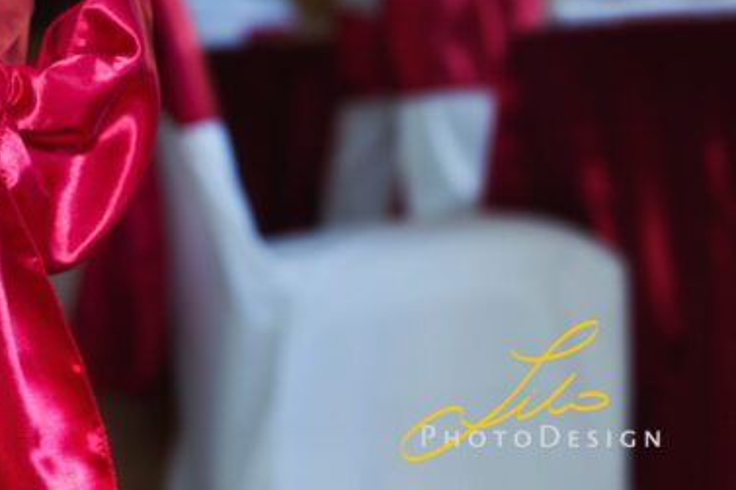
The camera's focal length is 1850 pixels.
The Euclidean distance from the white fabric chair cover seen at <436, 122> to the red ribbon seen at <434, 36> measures 0.2 m.
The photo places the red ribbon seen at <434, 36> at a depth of 3.1 m.
